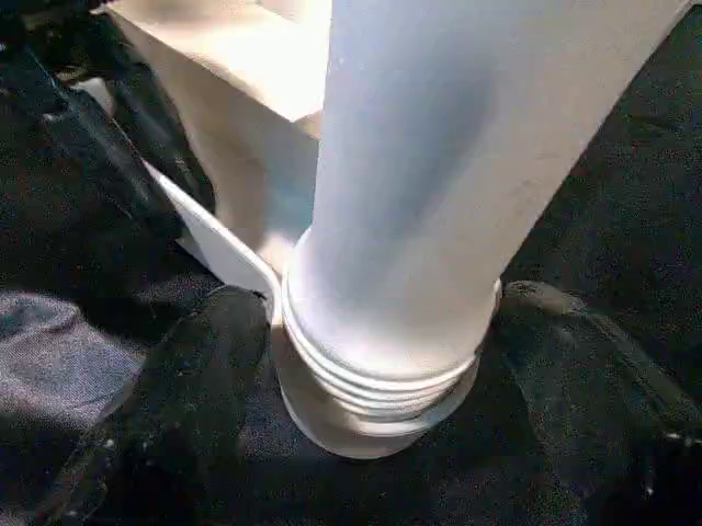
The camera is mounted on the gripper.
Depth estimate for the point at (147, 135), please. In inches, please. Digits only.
6.6
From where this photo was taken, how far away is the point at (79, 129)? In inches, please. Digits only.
5.8
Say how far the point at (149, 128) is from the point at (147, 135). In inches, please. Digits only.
0.1
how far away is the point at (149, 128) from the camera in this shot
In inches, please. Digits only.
6.6
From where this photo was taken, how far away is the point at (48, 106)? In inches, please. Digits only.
5.8
